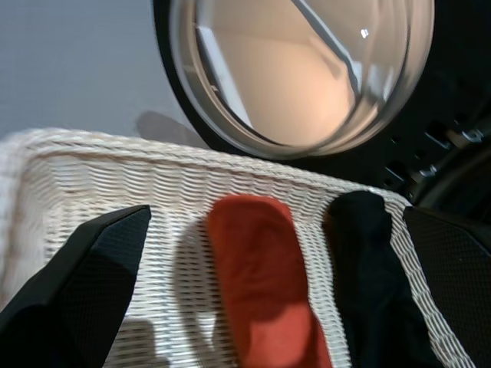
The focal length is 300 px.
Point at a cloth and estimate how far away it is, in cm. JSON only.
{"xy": [275, 327], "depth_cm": 22.0}
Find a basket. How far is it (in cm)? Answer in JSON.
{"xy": [64, 178], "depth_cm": 21.5}
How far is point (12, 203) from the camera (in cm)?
18.3
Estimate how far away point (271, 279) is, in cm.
23.7
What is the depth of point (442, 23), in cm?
26.0
